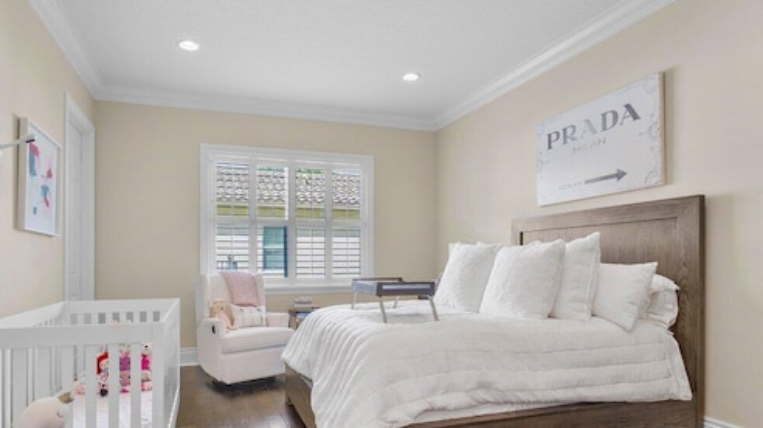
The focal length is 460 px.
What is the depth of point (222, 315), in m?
3.93
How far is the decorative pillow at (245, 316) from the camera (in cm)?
394.1
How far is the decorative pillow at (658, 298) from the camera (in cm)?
247.5
